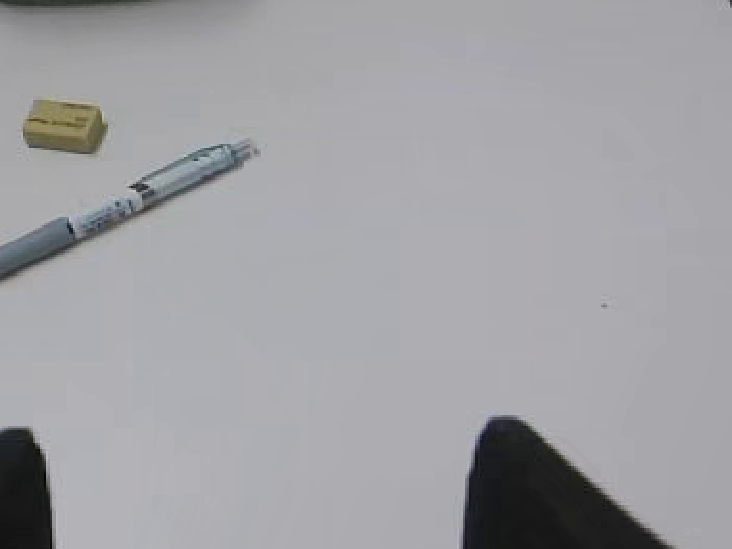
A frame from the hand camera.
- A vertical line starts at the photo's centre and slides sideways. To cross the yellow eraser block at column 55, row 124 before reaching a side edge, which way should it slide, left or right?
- left
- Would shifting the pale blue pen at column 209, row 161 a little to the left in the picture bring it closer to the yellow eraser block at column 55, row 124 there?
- yes
